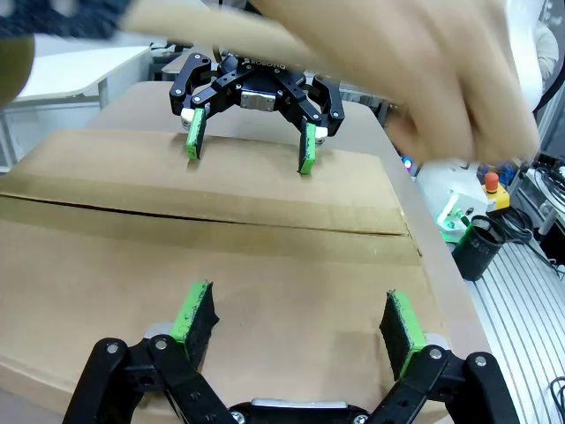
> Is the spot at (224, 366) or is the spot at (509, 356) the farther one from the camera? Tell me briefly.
Probably the spot at (509, 356).
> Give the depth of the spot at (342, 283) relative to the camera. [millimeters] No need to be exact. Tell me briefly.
Roughly 177 mm from the viewpoint.
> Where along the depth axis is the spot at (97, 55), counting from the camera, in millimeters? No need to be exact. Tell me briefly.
The depth is 980 mm.
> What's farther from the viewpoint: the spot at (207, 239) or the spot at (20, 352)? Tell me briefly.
The farther one is the spot at (207, 239).
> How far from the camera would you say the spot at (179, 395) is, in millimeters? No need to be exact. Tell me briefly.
I'd say 72 mm.
